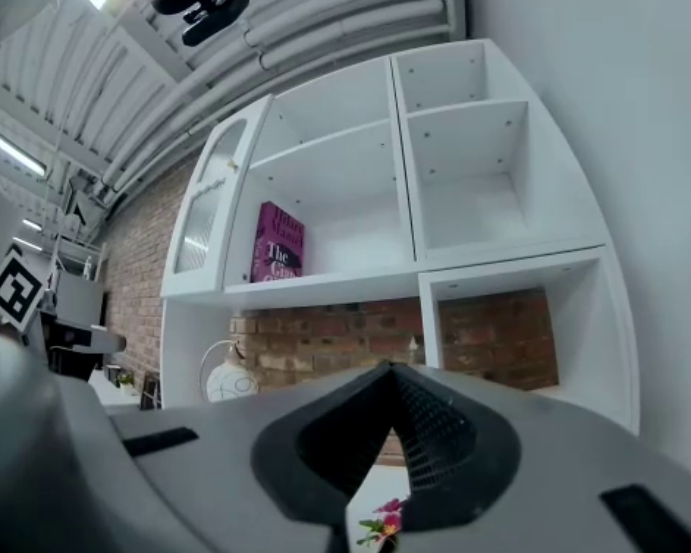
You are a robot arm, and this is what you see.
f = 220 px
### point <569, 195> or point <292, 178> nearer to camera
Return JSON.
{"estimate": "point <569, 195>"}

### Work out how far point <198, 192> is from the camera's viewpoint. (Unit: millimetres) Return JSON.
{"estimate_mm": 623}

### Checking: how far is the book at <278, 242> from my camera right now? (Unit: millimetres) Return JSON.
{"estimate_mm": 602}

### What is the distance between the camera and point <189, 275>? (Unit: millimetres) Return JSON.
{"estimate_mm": 520}

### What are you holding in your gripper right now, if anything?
Nothing

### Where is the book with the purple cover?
On a shelf of the white cabinet

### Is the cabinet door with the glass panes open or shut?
Open

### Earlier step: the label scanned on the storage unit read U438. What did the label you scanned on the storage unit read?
U438

